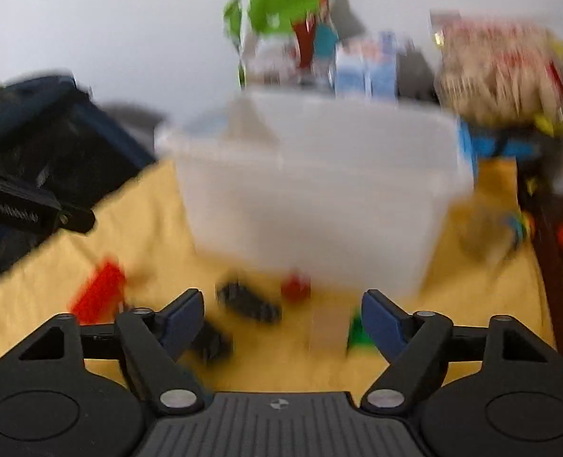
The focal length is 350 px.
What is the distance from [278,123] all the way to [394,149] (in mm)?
147

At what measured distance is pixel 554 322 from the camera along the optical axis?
285 mm

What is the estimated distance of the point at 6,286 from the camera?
1.079 feet

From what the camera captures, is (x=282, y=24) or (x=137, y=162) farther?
(x=137, y=162)

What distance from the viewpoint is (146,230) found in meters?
0.42

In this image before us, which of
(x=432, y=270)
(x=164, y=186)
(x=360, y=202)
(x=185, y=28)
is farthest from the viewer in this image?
(x=185, y=28)

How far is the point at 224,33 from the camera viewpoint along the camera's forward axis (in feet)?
2.46

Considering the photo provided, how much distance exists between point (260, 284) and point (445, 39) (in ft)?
1.77

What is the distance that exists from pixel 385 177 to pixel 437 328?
0.17 meters

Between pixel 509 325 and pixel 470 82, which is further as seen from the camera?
pixel 470 82

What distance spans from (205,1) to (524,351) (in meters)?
0.90

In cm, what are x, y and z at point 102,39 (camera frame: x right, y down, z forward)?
(-55.5, -57.6, 87.3)

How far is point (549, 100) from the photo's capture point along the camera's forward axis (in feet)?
1.23

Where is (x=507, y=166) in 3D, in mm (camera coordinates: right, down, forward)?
(325, -85, 428)

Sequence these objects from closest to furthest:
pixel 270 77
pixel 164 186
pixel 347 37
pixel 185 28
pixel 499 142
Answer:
pixel 499 142 < pixel 164 186 < pixel 270 77 < pixel 347 37 < pixel 185 28

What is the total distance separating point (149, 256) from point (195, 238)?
0.06 metres

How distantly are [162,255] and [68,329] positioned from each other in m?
0.32

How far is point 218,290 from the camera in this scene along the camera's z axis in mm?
324

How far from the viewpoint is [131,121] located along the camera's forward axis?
1041mm

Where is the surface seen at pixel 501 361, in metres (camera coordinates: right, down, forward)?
(0.048, 0.030, 0.062)

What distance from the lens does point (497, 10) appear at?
1.572 feet

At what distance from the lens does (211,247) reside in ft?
1.21

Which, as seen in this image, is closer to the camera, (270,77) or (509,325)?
(509,325)
